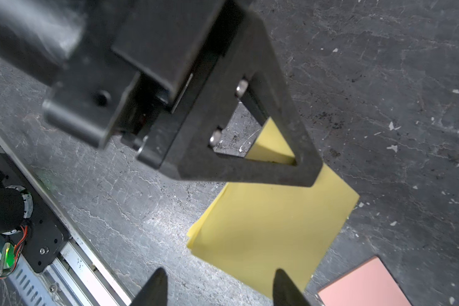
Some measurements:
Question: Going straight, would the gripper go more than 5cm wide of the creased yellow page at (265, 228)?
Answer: No

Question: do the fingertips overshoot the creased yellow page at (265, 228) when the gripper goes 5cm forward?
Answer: Yes

